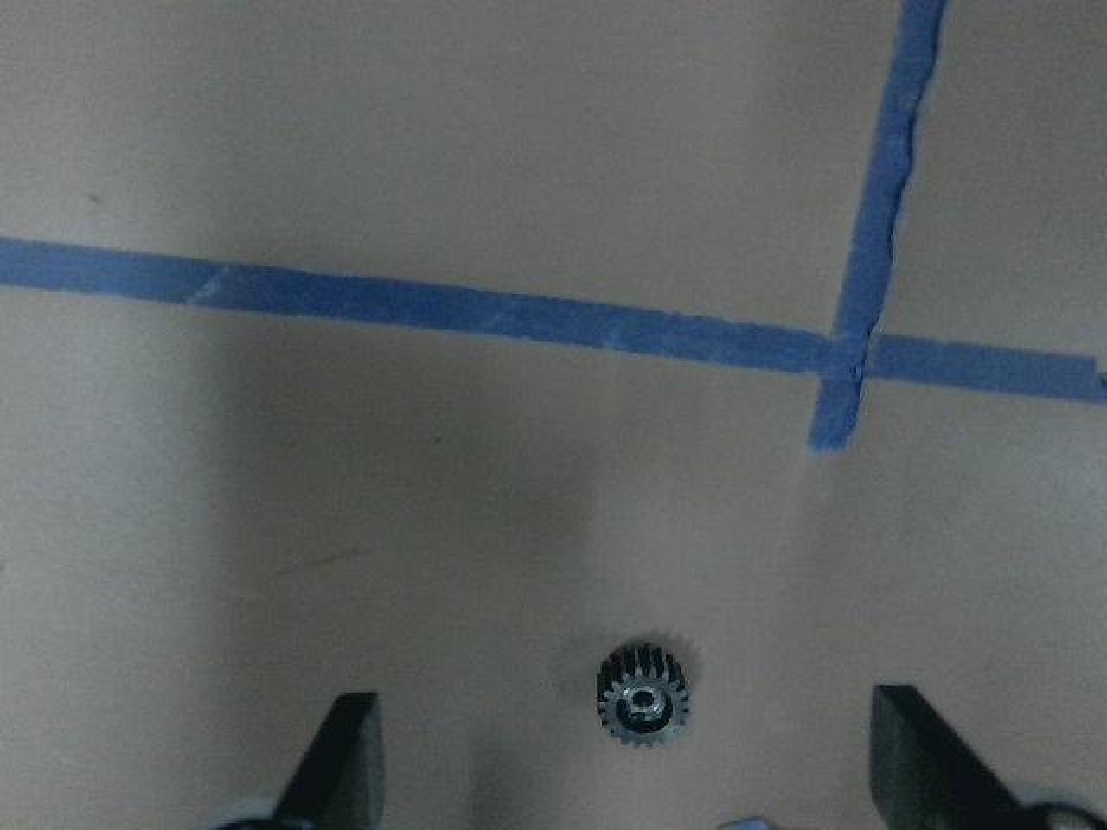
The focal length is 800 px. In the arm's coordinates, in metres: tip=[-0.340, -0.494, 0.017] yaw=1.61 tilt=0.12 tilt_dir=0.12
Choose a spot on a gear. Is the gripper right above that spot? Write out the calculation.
Gear: pixel (646, 692)
Spot straight below the gripper: (609, 622)
Gap right in the image ≈ 0.008 m
Gap up in the image ≈ -0.016 m
Image right, in the arm's axes = (cos(yaw), sin(yaw)) = (cos(1.61), sin(1.61)) = (-0.039, 0.999)
Image up, in the arm's axes = (-sin(yaw), cos(yaw)) = (-0.999, -0.039)
Move = gap right × image right + gap up × image up = 0.008 × (-0.039, 0.999) + (-0.016) × (-0.999, -0.039) = (0.016, 0.009) m
Target = tip + move = (-0.340, -0.494) + (0.016, 0.009) = (-0.324, -0.485) m
Distance to move = √(0.016² + 0.009²) = 0.018 m
Lined up (within 0.02 m)? 0.018 < 0.02, so yes
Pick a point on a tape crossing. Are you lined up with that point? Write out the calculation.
Tape crossing: pixel (841, 353)
Spot straight below the gripper: (609, 622)
Gap right in the image ≈ 0.052 m
Gap up in the image ≈ 0.065 m
Image right, in the arm's axes = (cos(yaw), sin(yaw)) = (cos(1.61), sin(1.61)) = (-0.039, 0.999)
Image up, in the arm's axes = (-sin(yaw), cos(yaw)) = (-0.999, -0.039)
Move = gap right × image right + gap up × image up = 0.052 × (-0.039, 0.999) + 0.065 × (-0.999, -0.039) = (-0.067, 0.049) m
Target = tip + move = (-0.340, -0.494) + (-0.067, 0.049) = (-0.407, -0.445) m
Distance to move = √((-0.067)² + 0.049²) = 0.083 m
Lined up (within 0.02 m)? 0.083 ≥ 0.02, so no
